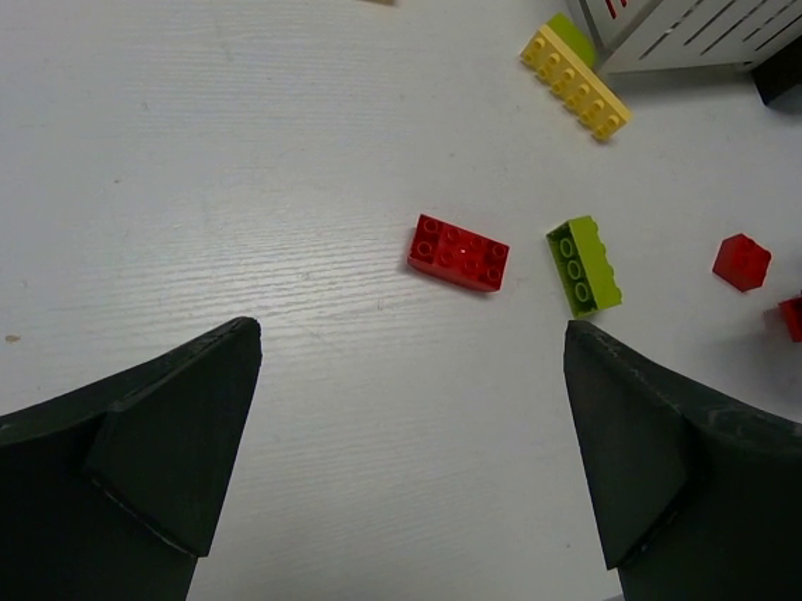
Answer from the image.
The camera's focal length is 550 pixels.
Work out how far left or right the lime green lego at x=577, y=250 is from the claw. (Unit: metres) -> 0.104 m right
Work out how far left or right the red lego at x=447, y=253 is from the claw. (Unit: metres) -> 0.016 m right
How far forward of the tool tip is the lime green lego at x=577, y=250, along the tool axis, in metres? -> 0.164 m
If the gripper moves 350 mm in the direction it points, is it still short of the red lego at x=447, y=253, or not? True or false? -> false
